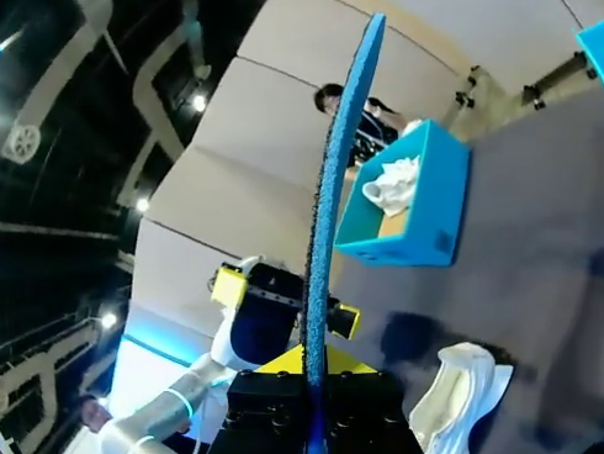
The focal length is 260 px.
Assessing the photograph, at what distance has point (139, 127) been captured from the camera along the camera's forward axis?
4078mm

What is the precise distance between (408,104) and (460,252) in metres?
1.89

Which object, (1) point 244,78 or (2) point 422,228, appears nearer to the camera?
(2) point 422,228

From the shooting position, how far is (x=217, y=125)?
1.87 m

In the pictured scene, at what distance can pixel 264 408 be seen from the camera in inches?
2.67

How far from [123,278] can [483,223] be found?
239.75 inches

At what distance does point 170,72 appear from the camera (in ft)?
12.99

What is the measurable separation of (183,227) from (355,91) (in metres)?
1.73

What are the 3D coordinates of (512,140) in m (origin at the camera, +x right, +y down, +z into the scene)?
(0.443, -0.201, 0.399)

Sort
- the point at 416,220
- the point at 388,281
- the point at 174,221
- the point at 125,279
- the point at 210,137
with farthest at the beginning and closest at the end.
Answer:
the point at 125,279
the point at 210,137
the point at 174,221
the point at 388,281
the point at 416,220

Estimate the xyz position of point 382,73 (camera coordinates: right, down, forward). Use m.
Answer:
(0.632, -1.273, 1.787)

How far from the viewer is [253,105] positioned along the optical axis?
1861 mm

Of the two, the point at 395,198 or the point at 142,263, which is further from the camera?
the point at 142,263

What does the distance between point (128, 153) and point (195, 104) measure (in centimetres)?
166.2

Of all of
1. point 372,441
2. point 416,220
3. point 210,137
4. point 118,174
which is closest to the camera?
point 372,441

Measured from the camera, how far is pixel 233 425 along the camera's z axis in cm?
6.1

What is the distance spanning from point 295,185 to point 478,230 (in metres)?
1.70

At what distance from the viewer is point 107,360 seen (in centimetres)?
388.5

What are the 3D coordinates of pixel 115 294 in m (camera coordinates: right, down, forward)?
(-4.142, 1.353, 4.496)

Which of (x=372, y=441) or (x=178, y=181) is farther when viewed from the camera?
(x=178, y=181)

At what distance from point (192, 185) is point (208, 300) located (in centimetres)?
84.0

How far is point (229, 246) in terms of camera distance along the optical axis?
1681 millimetres

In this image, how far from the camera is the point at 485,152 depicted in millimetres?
478
